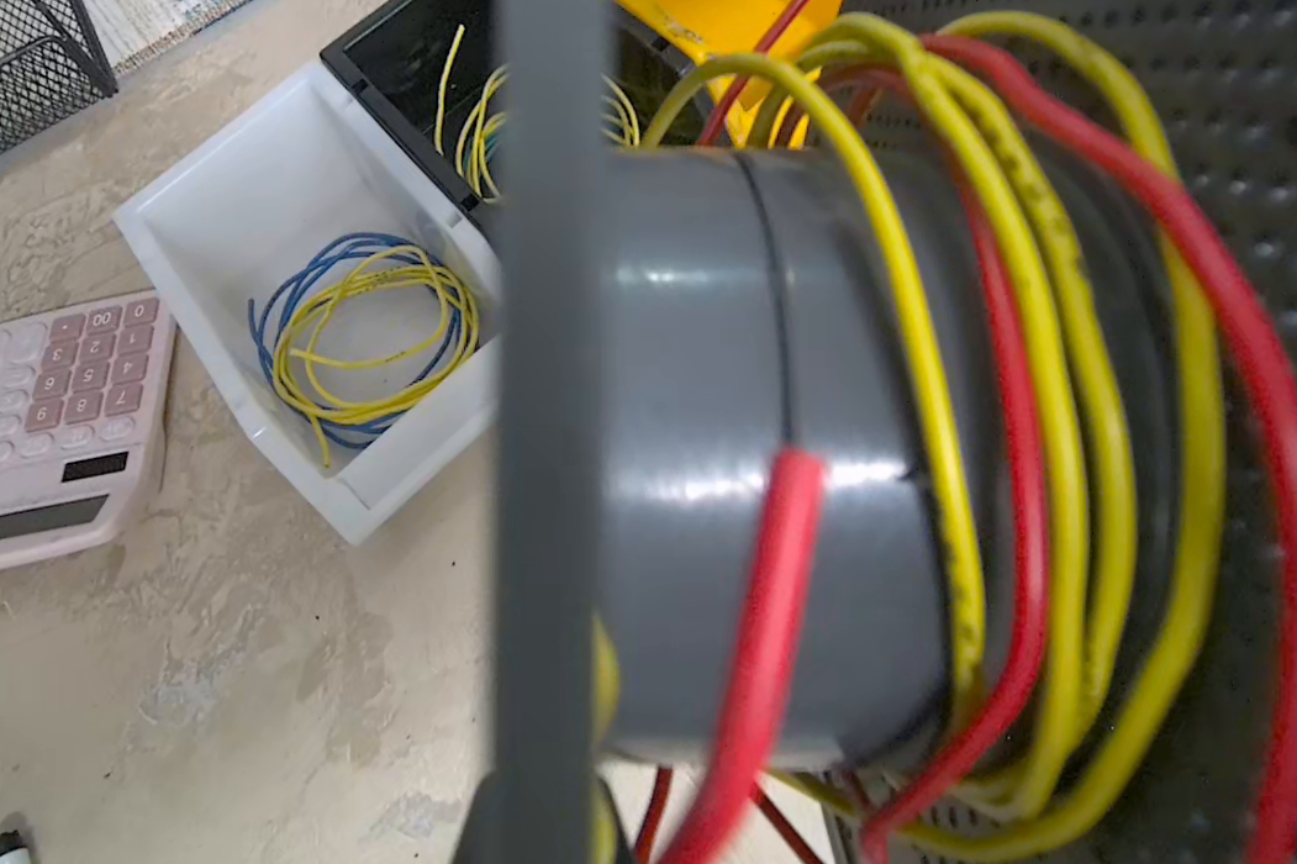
- To bring the white bin @ x=299, y=178 to the pink calculator, should the robot move it toward the left or the right side of the image?
1) right 2) left
- 2)
- Is the white bin @ x=299, y=178 too wide to fit between gripper fingers that open to 160 mm?
1) Yes 2) No
- 2)
- To get the pink calculator onto the white bin @ x=299, y=178, is the required image direction down or up?
1) down 2) up
- 2)
